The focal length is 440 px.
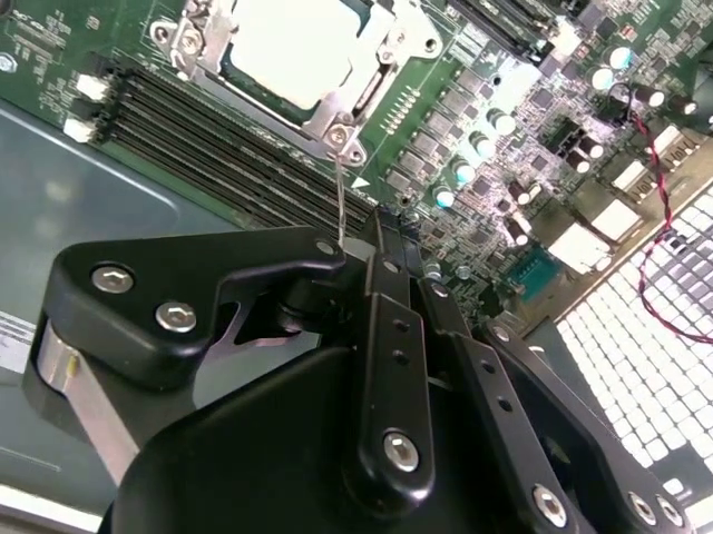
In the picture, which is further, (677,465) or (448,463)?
(677,465)

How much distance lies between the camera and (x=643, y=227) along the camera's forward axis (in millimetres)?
187

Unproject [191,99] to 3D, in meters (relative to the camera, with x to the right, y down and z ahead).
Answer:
(-0.071, -0.072, 0.190)

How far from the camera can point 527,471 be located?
68 millimetres

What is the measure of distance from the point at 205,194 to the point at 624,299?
191 millimetres

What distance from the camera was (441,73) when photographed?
0.184 m

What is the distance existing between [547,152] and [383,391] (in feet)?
0.556

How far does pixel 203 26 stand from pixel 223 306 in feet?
0.434

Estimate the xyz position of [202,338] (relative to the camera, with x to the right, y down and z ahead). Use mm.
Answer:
(-24, 12, 71)

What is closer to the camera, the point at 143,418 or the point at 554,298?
the point at 143,418

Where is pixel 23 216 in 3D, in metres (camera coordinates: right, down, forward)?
(-0.164, -0.024, 0.217)

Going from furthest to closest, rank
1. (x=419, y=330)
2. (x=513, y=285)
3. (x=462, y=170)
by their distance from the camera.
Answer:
(x=513, y=285)
(x=462, y=170)
(x=419, y=330)

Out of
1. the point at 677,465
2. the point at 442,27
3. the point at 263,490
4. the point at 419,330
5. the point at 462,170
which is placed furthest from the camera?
the point at 462,170

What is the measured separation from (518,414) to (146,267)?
7.3 centimetres

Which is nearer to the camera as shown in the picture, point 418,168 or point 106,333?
point 106,333

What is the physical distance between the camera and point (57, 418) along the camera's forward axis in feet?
0.262

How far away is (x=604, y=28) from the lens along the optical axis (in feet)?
0.569

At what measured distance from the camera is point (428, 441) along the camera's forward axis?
2.63 inches

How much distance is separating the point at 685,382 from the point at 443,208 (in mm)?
118

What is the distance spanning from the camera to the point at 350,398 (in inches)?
2.93

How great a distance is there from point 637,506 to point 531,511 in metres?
0.030

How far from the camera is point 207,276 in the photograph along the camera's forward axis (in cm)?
8.3

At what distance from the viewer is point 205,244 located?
91mm
